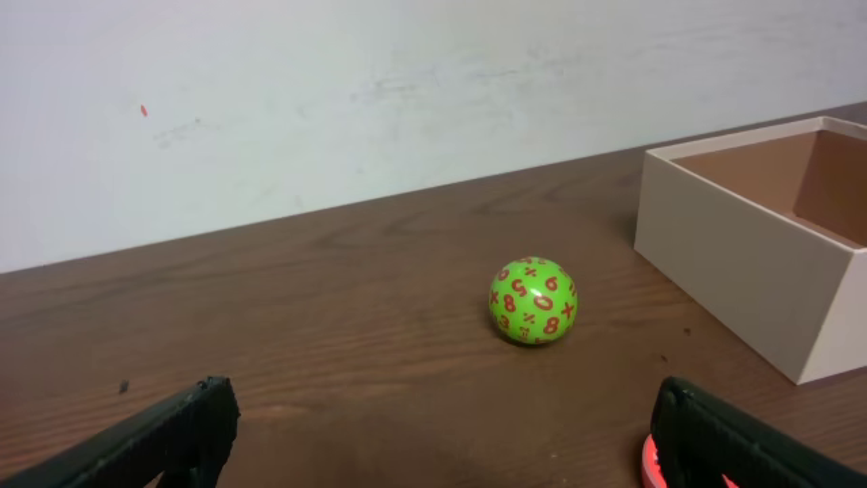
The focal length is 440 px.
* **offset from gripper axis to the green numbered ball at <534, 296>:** right 0.069m and down 0.096m
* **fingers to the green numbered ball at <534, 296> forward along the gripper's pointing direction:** 0.191m
